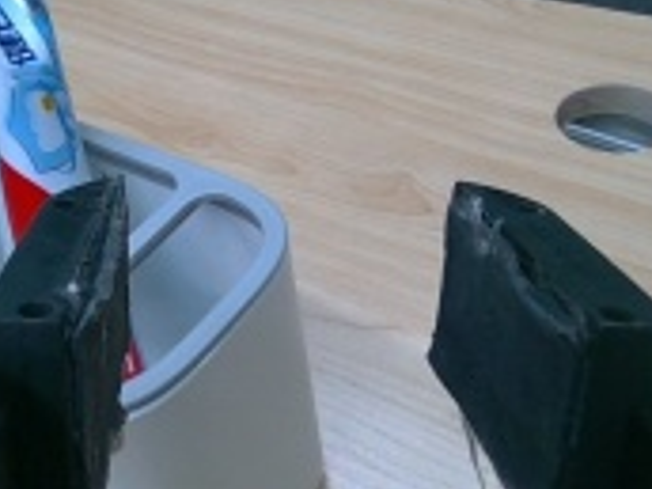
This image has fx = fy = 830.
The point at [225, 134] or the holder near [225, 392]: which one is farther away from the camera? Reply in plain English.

The point at [225, 134] lies farther out.

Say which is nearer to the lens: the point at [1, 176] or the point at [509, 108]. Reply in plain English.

I'd say the point at [1, 176].

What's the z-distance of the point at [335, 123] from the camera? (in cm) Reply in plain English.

That's 40.9 cm.

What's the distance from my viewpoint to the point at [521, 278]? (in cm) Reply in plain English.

That's 8.6 cm.

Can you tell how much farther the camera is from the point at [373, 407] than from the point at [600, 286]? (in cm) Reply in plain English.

That's about 21.4 cm.

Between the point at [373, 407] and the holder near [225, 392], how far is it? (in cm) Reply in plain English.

Looks like 11.3 cm.

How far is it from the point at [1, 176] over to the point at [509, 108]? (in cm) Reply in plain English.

I get 26.0 cm.

